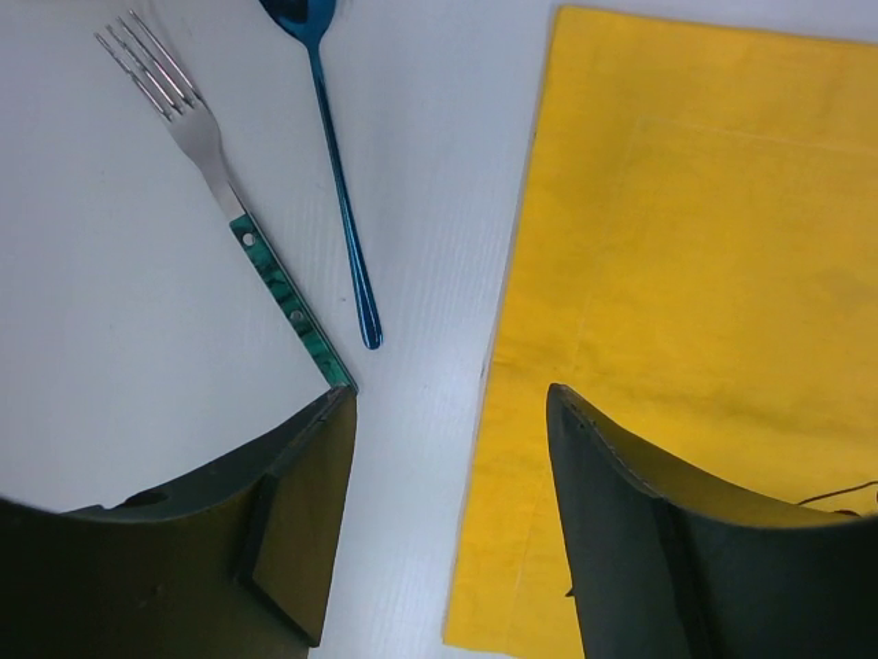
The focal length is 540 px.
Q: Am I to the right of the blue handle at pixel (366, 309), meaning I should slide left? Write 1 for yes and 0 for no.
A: 1
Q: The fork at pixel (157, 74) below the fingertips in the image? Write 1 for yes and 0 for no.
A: 0
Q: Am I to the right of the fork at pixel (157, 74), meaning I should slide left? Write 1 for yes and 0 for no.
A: 1
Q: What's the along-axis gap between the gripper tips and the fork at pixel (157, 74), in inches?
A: 7.4in
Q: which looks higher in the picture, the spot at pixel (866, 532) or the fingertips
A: the fingertips
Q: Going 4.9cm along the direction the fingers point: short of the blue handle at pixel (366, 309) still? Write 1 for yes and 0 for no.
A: 1
